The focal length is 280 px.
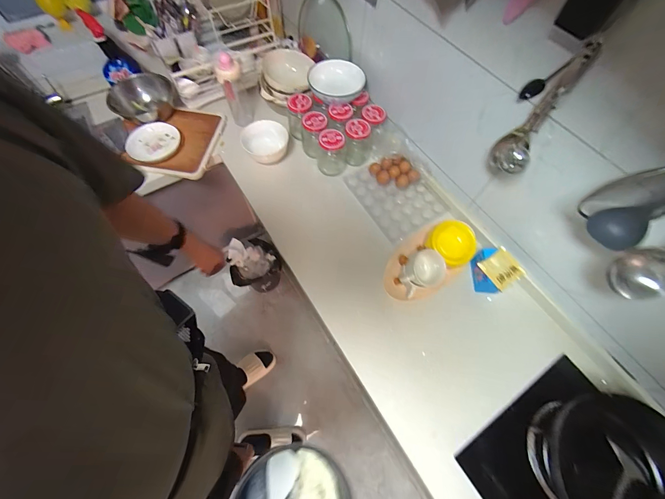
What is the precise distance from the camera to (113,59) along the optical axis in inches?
38.56

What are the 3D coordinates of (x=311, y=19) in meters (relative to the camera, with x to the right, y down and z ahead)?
(-0.077, -0.847, 1.045)

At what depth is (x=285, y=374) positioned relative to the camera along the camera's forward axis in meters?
1.452

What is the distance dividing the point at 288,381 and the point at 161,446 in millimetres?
1272

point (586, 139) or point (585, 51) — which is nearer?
point (585, 51)

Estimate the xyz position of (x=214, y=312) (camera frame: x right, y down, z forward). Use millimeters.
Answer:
(-654, 351, 1571)

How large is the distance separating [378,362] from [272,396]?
2.984ft

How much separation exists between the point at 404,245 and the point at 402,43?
1.907ft

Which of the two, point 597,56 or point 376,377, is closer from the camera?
point 597,56

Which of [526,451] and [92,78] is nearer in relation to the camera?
[526,451]

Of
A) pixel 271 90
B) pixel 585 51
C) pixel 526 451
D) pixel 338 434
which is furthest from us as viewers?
pixel 338 434

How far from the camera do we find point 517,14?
53.7 centimetres

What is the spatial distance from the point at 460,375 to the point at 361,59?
1.047 m

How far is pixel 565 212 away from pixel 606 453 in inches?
20.01

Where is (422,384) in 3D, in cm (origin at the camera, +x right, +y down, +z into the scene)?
(22.1, 33.0, 69.5)

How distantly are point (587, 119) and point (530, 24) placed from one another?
0.207 m

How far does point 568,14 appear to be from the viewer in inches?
17.75

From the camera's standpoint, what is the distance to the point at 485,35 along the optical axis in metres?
0.596

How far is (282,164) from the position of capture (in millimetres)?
979

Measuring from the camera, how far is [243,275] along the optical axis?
4.446 feet

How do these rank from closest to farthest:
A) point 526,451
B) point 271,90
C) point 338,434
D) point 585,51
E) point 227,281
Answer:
point 585,51
point 526,451
point 271,90
point 338,434
point 227,281

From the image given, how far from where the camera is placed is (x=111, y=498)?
0.685 feet

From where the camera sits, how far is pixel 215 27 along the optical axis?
0.974 meters
